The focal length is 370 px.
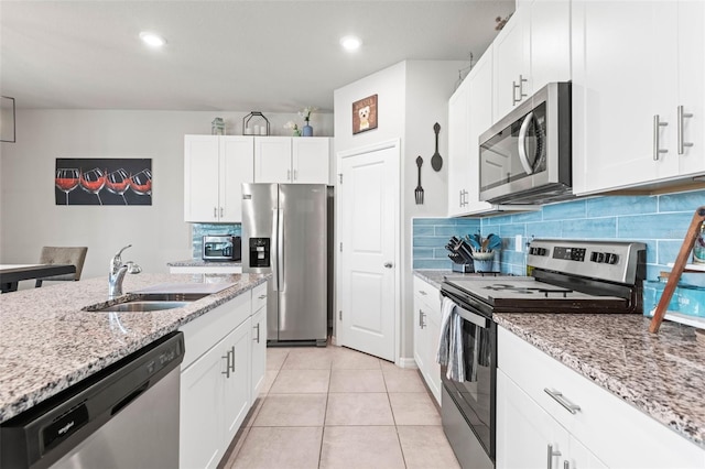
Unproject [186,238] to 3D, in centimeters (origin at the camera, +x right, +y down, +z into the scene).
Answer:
(-205, 5, 462)

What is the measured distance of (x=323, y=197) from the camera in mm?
3912

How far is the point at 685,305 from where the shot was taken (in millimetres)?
1068

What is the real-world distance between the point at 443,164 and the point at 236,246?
242cm

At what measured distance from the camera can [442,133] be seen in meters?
3.27

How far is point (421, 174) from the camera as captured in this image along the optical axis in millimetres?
3266

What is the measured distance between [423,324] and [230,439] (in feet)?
4.92

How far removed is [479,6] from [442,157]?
1143mm

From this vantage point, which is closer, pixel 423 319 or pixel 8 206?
pixel 423 319

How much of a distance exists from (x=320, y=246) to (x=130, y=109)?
2984 millimetres

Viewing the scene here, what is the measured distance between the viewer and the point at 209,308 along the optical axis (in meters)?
1.50

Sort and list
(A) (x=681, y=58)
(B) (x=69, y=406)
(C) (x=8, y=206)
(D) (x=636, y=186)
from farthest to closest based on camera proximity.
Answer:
(C) (x=8, y=206), (D) (x=636, y=186), (A) (x=681, y=58), (B) (x=69, y=406)

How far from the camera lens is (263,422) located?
89.4 inches

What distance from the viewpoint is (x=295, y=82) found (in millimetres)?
3770

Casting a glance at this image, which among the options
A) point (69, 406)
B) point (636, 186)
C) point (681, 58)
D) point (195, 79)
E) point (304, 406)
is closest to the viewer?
point (69, 406)

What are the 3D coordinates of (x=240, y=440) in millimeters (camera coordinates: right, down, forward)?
(-617, 1140, 2064)

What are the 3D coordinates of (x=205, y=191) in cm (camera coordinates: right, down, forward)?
(-167, -49, 425)

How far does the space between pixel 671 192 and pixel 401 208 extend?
6.98 ft

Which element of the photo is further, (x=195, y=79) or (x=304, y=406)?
(x=195, y=79)

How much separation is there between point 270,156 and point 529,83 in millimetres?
3081

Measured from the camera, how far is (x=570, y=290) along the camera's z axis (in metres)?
1.66

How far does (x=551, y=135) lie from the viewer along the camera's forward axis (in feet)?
4.64

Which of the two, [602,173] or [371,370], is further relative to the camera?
[371,370]
